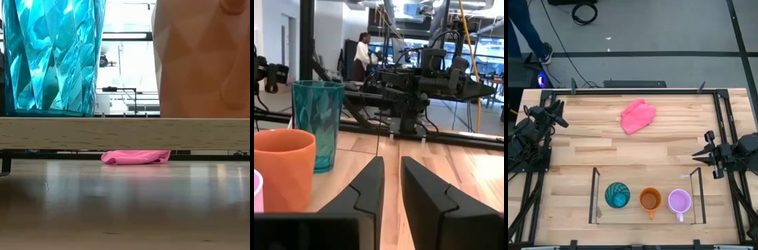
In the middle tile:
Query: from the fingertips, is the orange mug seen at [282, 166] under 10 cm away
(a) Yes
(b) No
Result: b
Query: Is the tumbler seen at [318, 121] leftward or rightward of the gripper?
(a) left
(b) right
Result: a
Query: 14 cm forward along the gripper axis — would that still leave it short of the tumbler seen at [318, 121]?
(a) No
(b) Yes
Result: b
